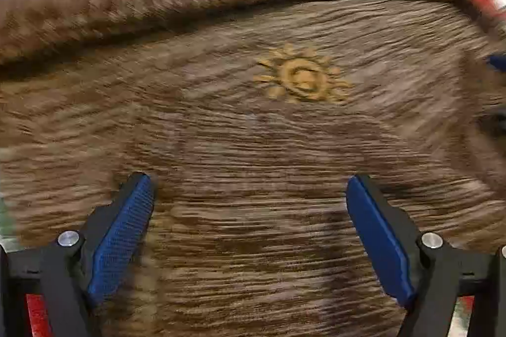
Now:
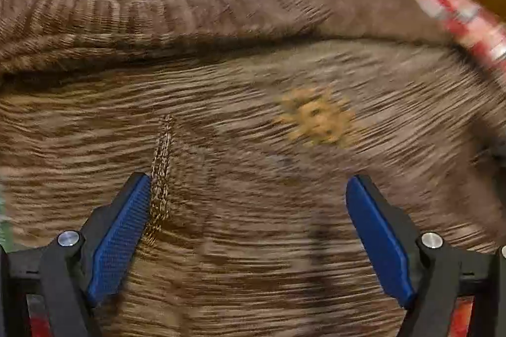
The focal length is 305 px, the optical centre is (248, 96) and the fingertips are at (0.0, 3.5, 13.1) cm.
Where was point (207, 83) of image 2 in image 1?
[181, 51]
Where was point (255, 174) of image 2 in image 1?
[227, 134]
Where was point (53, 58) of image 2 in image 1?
[36, 45]
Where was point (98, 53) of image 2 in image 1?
[77, 35]
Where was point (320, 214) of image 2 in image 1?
[301, 172]
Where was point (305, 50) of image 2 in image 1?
[284, 12]
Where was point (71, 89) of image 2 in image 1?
[54, 70]
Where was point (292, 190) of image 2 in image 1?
[268, 148]
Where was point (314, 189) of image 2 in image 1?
[293, 146]
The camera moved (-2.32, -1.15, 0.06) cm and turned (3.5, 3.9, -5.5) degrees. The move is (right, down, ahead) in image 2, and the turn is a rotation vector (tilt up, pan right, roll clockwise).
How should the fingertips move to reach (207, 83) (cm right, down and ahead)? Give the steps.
Match in image 1: (181, 51)
Lens distortion: small
Without the rotation = (181, 51) rotated by (-3.5, -3.9, 5.5) degrees = (163, 62)
Disparity in x = 163 - 207 = -44 px
Pixels from centre = 163 - 248 = -85 px
Depth = (focal length * move right - pixels from centre * move ahead) / disparity = (305 * (-2.32) - (-85) * 0.06) / (-44) = (-707.6 - (-5.1)) / (-44) = -702.5 / (-44) = 16.0 cm
Right of the camera = (x - centre x) * depth / focal length = (207 - 248) * 16.0 / 305 = -2.2 cm
Down from the camera = (y - centre y) * depth / focal length = (83 - 96) * 16.0 / 305 = -0.7 cm
From the fingertips = (right, down, depth) - fingertips = (-2.2, -0.7, 16.0) - (0.0, 3.5, 13.1) = (-2.2, -4.2, 2.9) cm
Between the fingers? no
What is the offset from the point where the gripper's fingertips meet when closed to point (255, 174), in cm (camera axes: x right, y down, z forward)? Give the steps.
Match in image 1: (227, 134)
Lens distortion: small
Without the rotation = (227, 134) rotated by (-3.5, -3.9, 5.5) degrees = (201, 150)
Disparity in x = 201 - 255 = -54 px
Pixels from centre = 201 - 248 = -47 px
Depth = (focal length * move right - pixels from centre * move ahead) / disparity = (305 * (-2.32) - (-47) * 0.06) / (-54) = (-707.6 - (-2.82)) / (-54) = -704.78 / (-54) = 13.1 cm
Right of the camera = (x - centre x) * depth / focal length = (255 - 248) * 13.1 / 305 = 0.3 cm
Down from the camera = (y - centre y) * depth / focal length = (174 - 96) * 13.1 / 305 = 3.4 cm
From the fingertips = (right, down, depth) - fingertips = (0.3, 3.4, 13.1) - (0.0, 3.5, 13.1) = (0.3, -0.1, 0.0) cm
Between the fingers? yes
